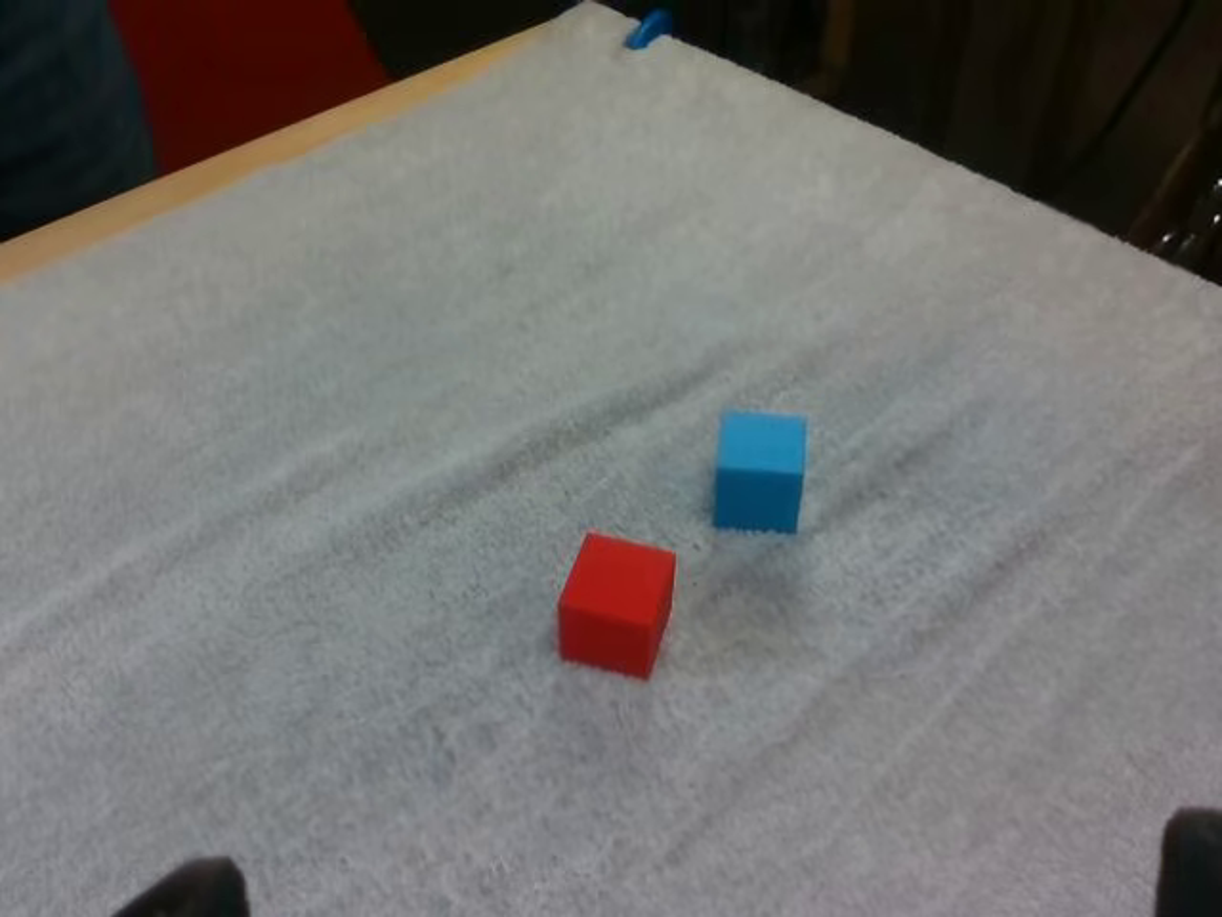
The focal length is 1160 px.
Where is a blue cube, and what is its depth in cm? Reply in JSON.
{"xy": [762, 472], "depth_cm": 50.6}
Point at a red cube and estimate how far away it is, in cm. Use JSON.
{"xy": [615, 604], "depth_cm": 45.3}
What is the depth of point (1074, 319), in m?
0.63
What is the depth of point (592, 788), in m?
0.43
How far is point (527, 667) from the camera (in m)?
0.47
